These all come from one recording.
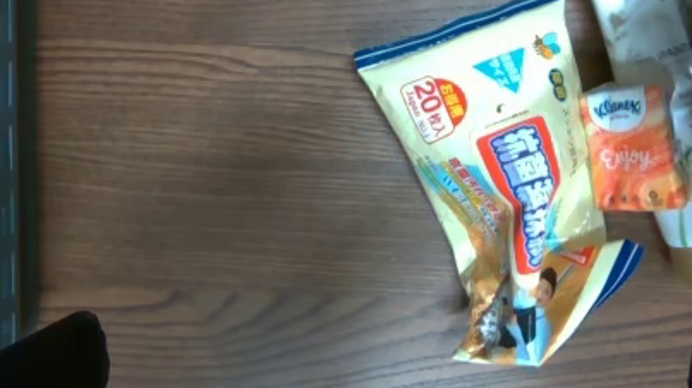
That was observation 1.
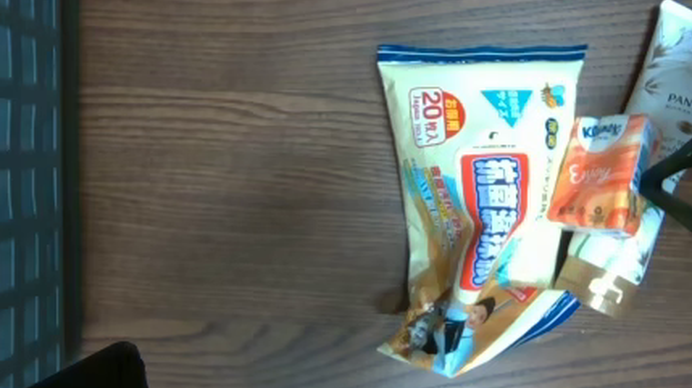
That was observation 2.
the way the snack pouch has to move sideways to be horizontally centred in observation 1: left.
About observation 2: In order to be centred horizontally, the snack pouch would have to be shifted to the left.
